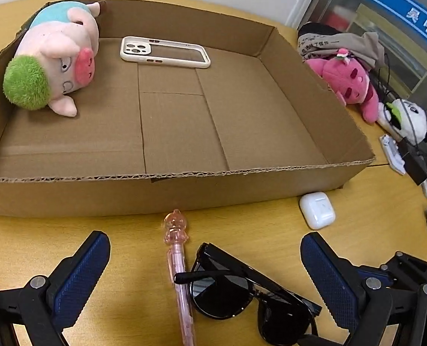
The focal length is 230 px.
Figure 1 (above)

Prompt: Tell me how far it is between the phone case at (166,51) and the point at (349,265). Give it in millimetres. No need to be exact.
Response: Approximately 389 millimetres.

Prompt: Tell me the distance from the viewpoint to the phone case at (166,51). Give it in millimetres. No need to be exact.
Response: Approximately 348 millimetres.

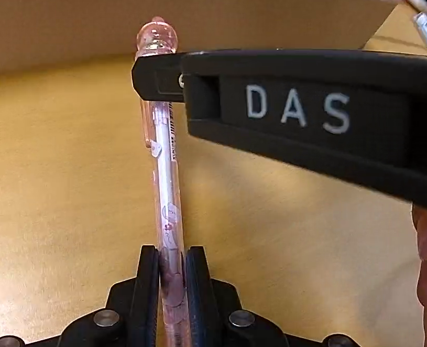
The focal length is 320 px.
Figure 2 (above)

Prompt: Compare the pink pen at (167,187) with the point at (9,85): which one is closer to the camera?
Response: The pink pen at (167,187).

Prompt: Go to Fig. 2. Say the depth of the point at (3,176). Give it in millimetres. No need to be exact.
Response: Approximately 136 millimetres.

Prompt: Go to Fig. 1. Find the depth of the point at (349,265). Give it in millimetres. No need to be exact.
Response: Approximately 77 millimetres.

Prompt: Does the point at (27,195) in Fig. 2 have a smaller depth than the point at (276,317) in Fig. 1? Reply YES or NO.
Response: YES.

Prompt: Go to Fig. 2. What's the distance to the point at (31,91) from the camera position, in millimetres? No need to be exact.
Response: Approximately 162 millimetres.

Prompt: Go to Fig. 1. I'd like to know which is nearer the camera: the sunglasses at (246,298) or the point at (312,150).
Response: The sunglasses at (246,298).

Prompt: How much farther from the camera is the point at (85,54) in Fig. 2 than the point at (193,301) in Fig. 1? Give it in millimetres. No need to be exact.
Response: 26 millimetres.

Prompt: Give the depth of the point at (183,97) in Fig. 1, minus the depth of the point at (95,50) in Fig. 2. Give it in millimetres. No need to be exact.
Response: 112 millimetres.

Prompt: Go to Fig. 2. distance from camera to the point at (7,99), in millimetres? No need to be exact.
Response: Approximately 154 millimetres.

